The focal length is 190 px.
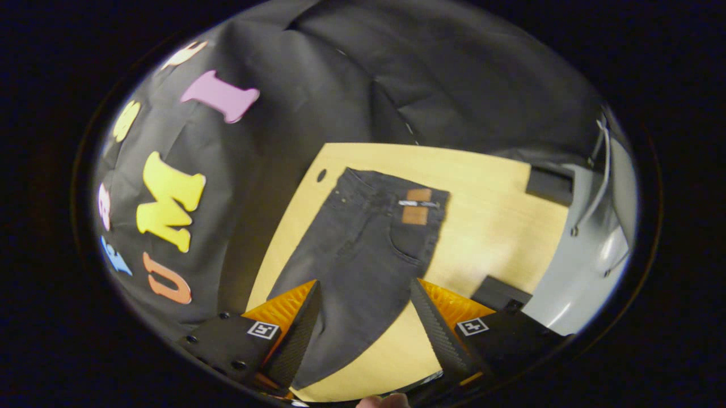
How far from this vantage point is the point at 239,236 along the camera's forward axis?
0.56 m

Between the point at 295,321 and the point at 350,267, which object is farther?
the point at 350,267

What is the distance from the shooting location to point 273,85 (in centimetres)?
43.8

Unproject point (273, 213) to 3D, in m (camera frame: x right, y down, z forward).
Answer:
(-0.359, 0.020, 0.651)

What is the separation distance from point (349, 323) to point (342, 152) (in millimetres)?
543

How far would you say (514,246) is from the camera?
0.17 meters

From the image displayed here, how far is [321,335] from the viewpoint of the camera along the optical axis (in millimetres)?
302

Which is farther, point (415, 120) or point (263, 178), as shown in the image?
point (415, 120)

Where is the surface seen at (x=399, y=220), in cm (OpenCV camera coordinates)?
(5.7, 2.3, 30.1)

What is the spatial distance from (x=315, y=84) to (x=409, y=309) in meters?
0.81

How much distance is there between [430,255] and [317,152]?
2.059 ft

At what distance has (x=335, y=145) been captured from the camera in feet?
2.07

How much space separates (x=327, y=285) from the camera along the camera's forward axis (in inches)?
13.92

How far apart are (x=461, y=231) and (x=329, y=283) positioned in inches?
11.25

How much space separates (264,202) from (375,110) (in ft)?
2.06

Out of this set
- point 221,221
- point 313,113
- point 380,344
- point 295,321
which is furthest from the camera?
point 313,113

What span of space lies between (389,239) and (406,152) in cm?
21.9

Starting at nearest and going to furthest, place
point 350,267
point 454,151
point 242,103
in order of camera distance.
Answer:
point 454,151 < point 350,267 < point 242,103

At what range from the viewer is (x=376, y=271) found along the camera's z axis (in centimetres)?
29.1

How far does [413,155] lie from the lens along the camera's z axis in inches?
14.02

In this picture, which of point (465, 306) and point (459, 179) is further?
point (459, 179)

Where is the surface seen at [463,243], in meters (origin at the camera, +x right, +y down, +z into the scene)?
(0.139, 0.055, 0.226)

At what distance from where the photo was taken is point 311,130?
2.043 ft
